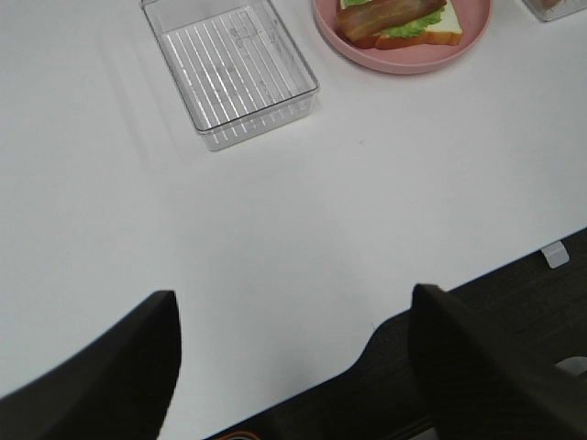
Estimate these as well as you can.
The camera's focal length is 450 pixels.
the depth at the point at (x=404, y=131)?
~491 millimeters

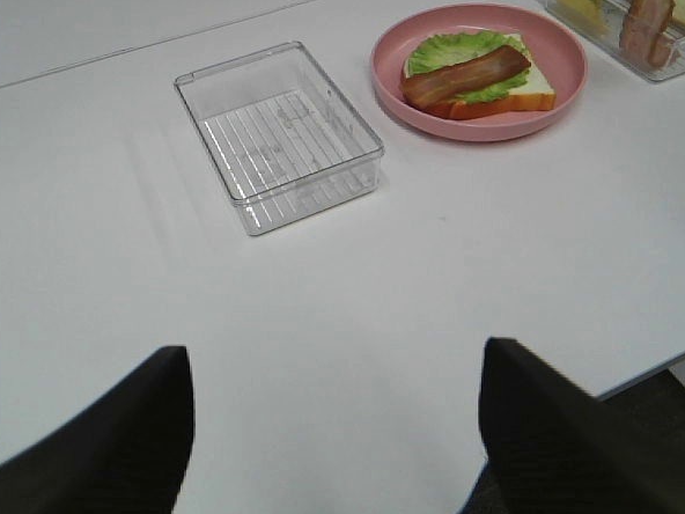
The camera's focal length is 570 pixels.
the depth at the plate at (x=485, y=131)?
~509 millimeters

